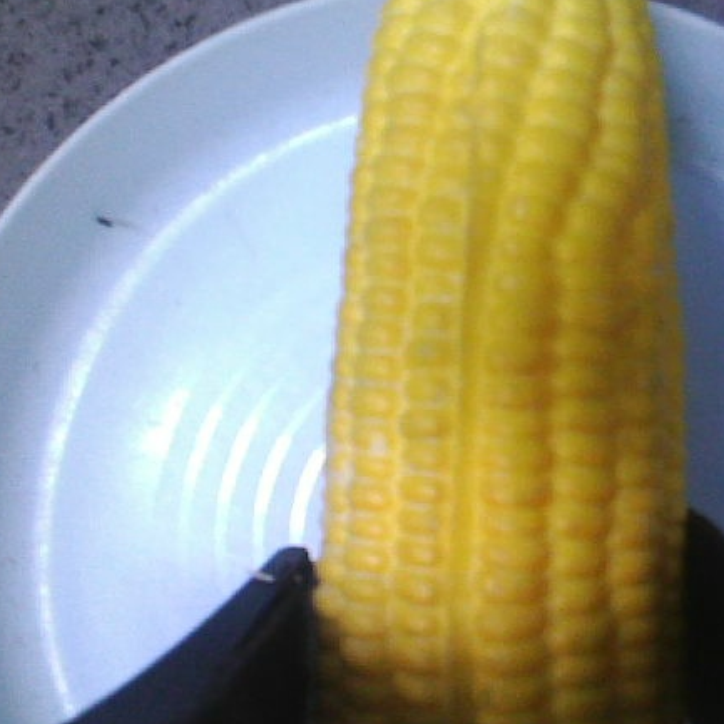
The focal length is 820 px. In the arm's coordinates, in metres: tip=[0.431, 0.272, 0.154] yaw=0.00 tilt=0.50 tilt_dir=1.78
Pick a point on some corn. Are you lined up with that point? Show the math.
Corn: pixel (499, 592)
Where the gripper would land: (505, 602)
Error right in the picture ≈ 0.002 m
Error up in the picture ≈ 0.005 m
Picture right, in the arm's axes = (cos(yaw), sin(yaw)) = (cos(0.00), sin(0.00)) = (1.000, 0.000)
Picture up, in the arm's axes = (-sin(yaw), cos(yaw)) = (0.000, 1.000)
Move = error right × picture right + error up × picture up = 0.002 × (1.000, 0.000) + 0.005 × (0.000, 1.000) = (0.002, 0.005) m
New position = tip + move = (0.431, 0.272) + (0.002, 0.005) = (0.433, 0.277) m
Length of the move = √(0.002² + 0.005²) = 0.005 m
Lined up (within 0.02 m)? 0.005 < 0.02, so yes
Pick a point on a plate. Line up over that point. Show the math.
Plate: pixel (146, 303)
Where the gripper would land: (505, 602)
Error right in the picture ≈ -0.067 m
Error up in the picture ≈ 0.050 m
Picture right, in the arm's axes = (cos(yaw), sin(yaw)) = (cos(0.00), sin(0.00)) = (1.000, 0.000)
Picture up, in the arm's axes = (-sin(yaw), cos(yaw)) = (0.000, 1.000)
Move = error right × picture right + error up × picture up = -0.067 × (1.000, 0.000) + 0.050 × (0.000, 1.000) = (-0.067, 0.050) m
New position = tip + move = (0.431, 0.272) + (-0.067, 0.050) = (0.364, 0.322) m
Length of the move = √((-0.067)² + 0.050²) = 0.084 m
Lined up before moving (within 0.02 m)? 0.084 ≥ 0.02, so no
